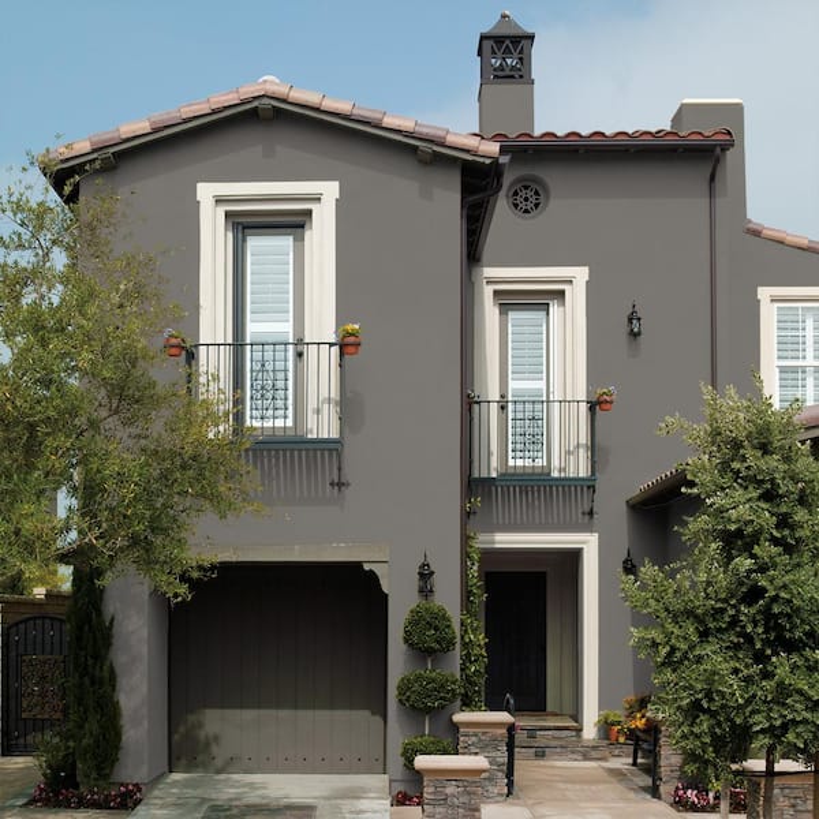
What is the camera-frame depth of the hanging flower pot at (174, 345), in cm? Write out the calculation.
Edges: (174, 330), (174, 357)
Physical size across the line of sight ≈ 27.4 cm
Size in the image = 357 − 330 = 27 px
Focal length ≈ 1340 px
Depth = focal length × physical size / size in the image = 1340 × 27.4 / 27 = 1359.9 cm
